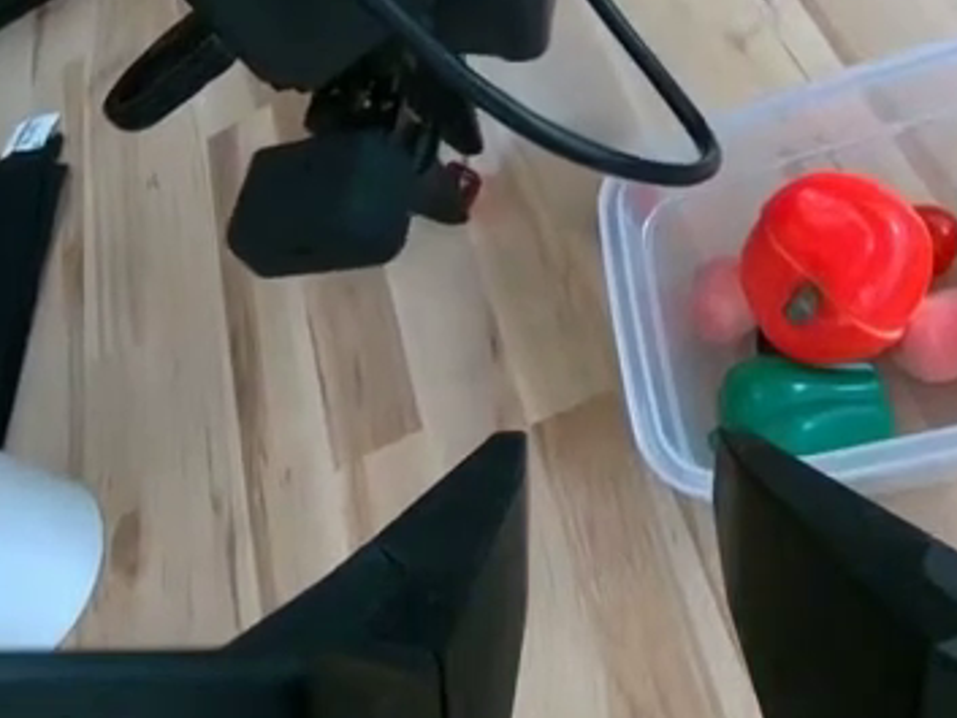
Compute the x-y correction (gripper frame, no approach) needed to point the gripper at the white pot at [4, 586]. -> 9.2 inches to the left and 6.8 inches down
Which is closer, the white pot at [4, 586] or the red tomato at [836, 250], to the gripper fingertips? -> red tomato
